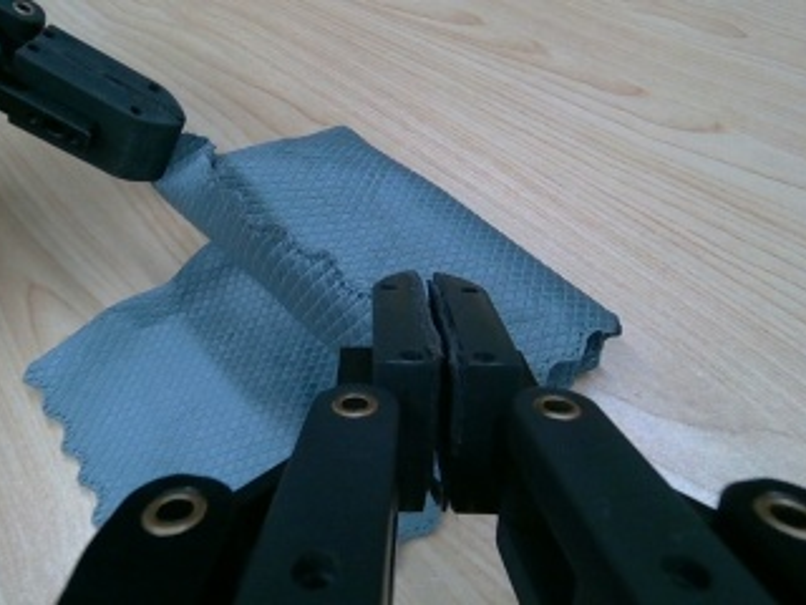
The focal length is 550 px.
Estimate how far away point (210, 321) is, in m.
0.171
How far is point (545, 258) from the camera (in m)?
0.181
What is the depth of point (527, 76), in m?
0.232
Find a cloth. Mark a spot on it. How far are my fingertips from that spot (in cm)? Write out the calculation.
Where the fingertips would meet: at (422, 334), depth ≈ 11.2 cm
Cloth: at (185, 379), depth ≈ 17.0 cm
Ahead = object depth − fingertip depth = 17.0 − 11.2 = 5.8 cm
Right of the fingertips ≈ -6.9 cm
Down from the fingertips ≈ 1.7 cm
Straight-line distance = √(ahead² + right² + down²) = √(5.8² + (-6.9)² + 1.7²) = 9.2 cm
